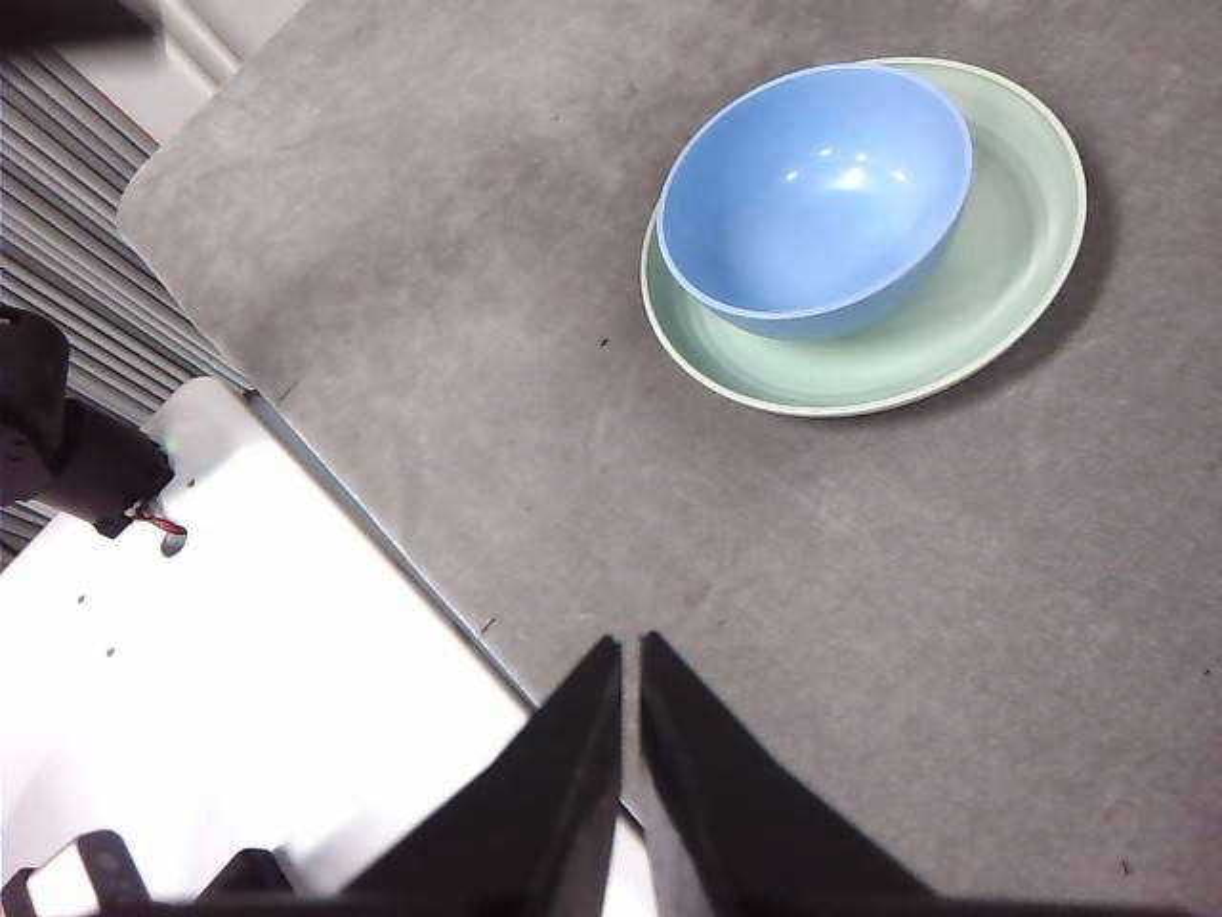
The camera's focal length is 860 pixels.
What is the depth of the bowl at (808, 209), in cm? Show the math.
Actual span ≈ 13.3 cm
Opposite edges: (747, 329), (879, 66)
Apparent span = √((879 − 747)² + (329 − 66)²) = 294 px
Depth = focal length × actual span ÷ apparent span = 860 × 13.3 ÷ 294 = 38.9 cm
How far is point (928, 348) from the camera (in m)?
0.376
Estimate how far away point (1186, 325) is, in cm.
34.3
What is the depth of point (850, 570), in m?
0.354
